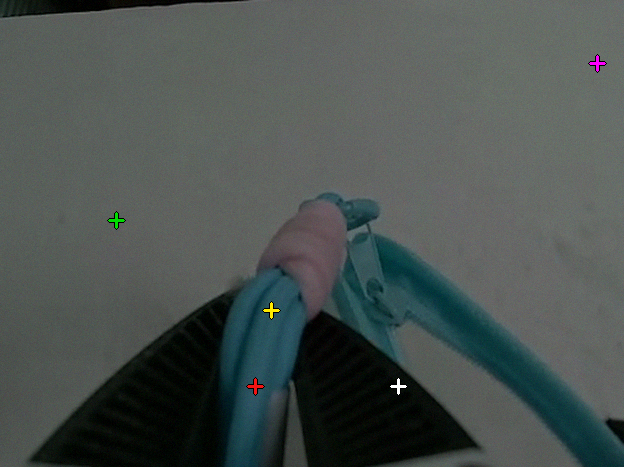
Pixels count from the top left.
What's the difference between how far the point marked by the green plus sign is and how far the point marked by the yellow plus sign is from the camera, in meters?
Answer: 0.309
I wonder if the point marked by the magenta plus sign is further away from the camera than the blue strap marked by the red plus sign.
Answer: yep
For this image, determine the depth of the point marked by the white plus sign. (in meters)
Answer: 0.097
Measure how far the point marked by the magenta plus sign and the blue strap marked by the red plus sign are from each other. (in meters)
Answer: 0.488
